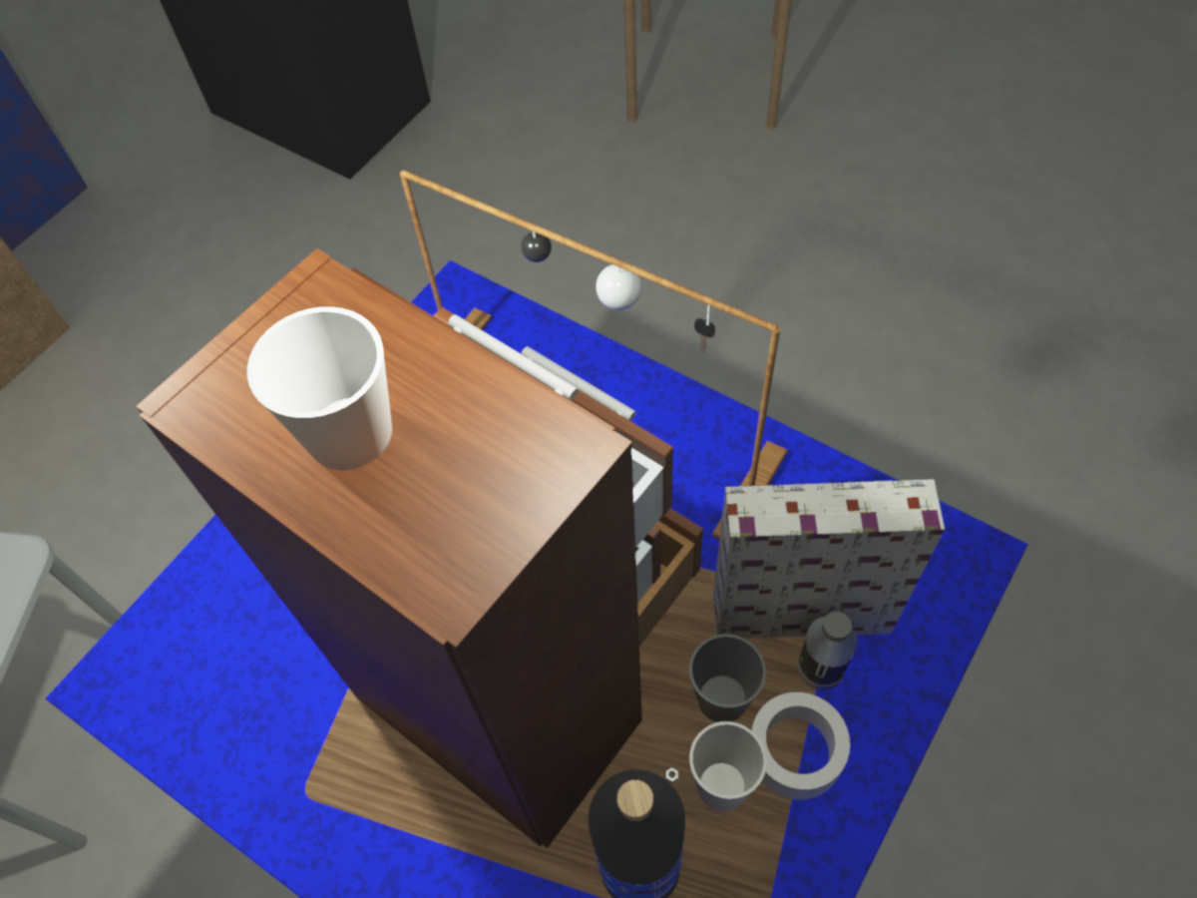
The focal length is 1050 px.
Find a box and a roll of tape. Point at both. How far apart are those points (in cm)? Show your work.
Box: pixel (822, 555), depth ≈ 107.7 cm
Roll of tape: pixel (821, 720), depth ≈ 118.6 cm
Offset in the image plane ≈ 19.9 cm
Depth offset = 118.6 - 107.7 = 10.9 cm
Straight-line distance = √(offset in the image plane² + depth offset²) = √(19.9² + 10.9²) = 22.7 cm
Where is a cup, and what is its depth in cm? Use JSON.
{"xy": [726, 764], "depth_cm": 119.2}
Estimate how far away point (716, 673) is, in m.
1.241
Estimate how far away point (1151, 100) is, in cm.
283.9
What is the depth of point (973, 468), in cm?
227.6
